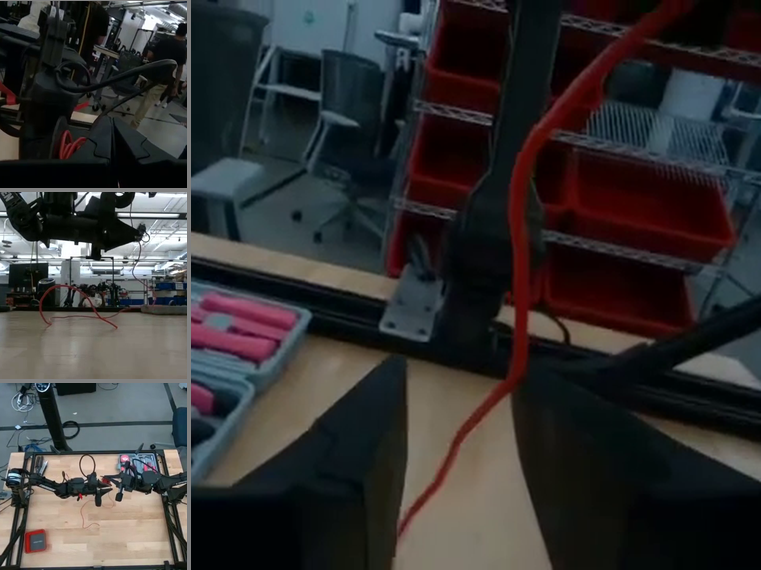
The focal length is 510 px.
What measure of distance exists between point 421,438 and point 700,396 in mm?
307

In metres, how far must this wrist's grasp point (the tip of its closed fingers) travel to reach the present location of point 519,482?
0.29

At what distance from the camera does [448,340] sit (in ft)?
1.60

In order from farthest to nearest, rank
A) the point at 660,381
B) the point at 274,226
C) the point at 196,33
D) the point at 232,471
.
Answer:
the point at 274,226 > the point at 196,33 > the point at 660,381 > the point at 232,471

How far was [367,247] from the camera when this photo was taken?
2946mm

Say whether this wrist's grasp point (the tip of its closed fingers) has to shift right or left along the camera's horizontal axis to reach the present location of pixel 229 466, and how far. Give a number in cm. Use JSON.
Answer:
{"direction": "left", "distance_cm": 15.3}

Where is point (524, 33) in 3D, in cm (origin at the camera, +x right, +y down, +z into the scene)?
(4.0, -21.2, 44.0)

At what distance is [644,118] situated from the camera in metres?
2.01

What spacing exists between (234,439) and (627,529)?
32.8cm

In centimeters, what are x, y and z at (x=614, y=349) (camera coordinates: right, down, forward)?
(15.5, 7.3, 60.6)

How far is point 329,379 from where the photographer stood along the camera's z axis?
1.395ft

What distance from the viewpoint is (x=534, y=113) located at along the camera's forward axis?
441mm

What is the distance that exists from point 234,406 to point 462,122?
1.52 meters

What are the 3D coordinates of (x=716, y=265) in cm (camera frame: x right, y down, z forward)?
(82.0, -6.8, 187.8)

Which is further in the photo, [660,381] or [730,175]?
[730,175]

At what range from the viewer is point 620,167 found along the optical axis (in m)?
1.94

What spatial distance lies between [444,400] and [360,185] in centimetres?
264.5

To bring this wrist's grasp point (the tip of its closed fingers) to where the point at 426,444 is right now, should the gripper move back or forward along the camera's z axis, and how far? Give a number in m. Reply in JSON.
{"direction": "forward", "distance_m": 0.273}

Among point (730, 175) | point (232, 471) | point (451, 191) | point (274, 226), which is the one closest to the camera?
point (232, 471)

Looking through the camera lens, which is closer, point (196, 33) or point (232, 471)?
point (232, 471)

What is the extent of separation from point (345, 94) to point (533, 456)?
3.17m

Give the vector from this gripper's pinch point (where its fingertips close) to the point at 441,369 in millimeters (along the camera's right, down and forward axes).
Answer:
(-30, 61, 377)

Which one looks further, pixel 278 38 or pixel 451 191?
pixel 278 38

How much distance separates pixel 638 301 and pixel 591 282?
187mm

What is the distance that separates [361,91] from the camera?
9.784 ft

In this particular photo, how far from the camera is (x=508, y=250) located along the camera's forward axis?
43.7 centimetres

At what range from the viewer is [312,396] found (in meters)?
0.40
